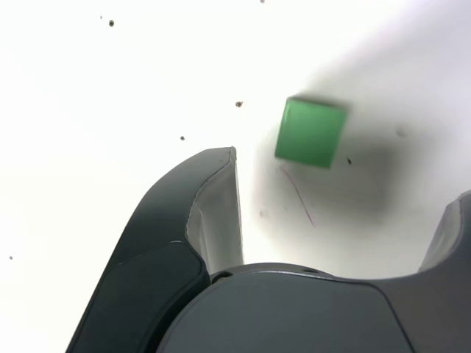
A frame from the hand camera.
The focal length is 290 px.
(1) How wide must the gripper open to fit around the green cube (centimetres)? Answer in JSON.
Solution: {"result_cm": 3.9}
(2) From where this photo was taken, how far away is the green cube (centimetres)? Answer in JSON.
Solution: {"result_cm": 18.8}
